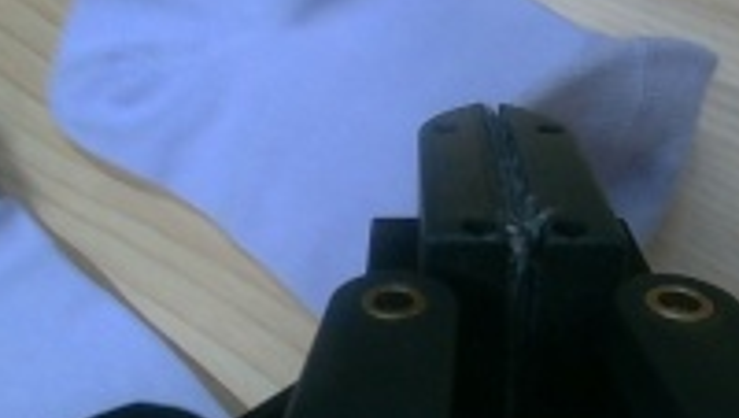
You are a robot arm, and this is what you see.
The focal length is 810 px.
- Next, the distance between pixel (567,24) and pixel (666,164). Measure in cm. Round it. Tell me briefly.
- Somewhere around 4 cm.
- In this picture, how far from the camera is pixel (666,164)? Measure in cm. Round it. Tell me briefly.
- 15 cm, roughly.
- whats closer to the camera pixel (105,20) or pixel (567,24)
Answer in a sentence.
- The closer one is pixel (567,24).
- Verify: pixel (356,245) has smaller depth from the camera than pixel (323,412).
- No
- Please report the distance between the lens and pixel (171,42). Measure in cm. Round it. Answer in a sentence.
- It's about 19 cm away.
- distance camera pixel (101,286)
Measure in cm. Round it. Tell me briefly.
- About 18 cm.
